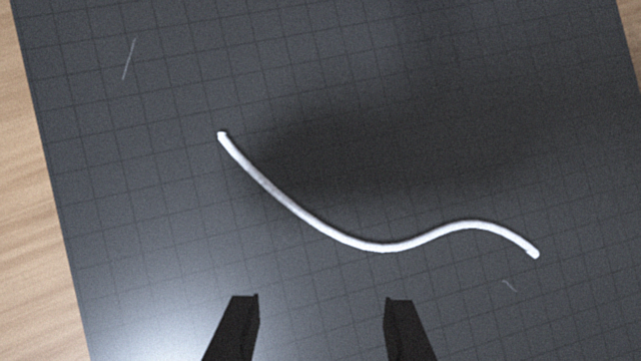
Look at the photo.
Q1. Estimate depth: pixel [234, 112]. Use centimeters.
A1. 17.9 centimeters.

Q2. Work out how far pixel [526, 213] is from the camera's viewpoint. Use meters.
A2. 0.198 meters.

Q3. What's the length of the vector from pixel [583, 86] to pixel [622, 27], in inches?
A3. 1.8 inches.

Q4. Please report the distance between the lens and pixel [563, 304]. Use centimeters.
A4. 19.8 centimeters.

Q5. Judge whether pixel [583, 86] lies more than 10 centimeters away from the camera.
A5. Yes.

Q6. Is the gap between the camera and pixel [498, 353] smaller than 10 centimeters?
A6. No.

